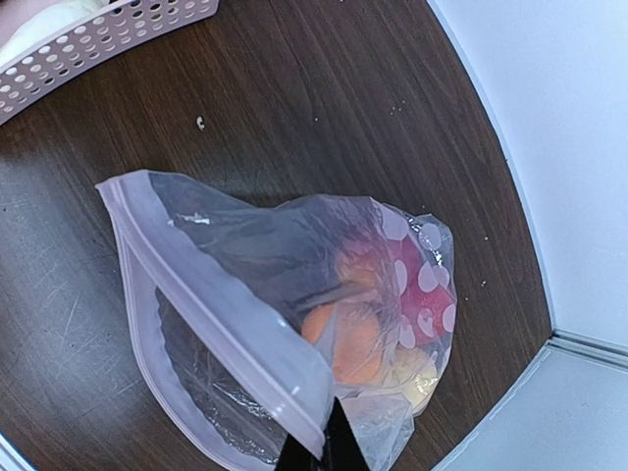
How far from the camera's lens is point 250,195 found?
283mm

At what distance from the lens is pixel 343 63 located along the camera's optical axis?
31.1cm

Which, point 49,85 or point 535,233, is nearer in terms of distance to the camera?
point 49,85

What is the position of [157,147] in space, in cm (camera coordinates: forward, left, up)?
(25.2, 13.6, 7.2)

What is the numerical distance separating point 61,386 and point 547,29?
633 mm

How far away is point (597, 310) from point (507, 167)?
0.973 ft

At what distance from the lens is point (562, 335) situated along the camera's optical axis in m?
0.494

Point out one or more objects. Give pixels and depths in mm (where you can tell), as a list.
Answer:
- basket (98, 34): 180 mm
- zipper strip (206, 294)

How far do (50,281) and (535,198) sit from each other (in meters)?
0.604

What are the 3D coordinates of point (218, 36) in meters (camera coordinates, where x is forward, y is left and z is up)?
(0.263, 0.093, 0.183)

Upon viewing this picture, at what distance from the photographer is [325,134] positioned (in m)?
0.307

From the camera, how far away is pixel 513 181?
419 mm

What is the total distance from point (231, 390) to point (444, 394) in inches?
12.68

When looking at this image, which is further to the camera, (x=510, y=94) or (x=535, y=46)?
(x=510, y=94)

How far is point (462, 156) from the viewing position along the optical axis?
375 millimetres

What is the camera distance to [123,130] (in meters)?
0.239

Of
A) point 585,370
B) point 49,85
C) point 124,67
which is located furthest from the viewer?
point 585,370

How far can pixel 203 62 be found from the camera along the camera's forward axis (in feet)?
0.855
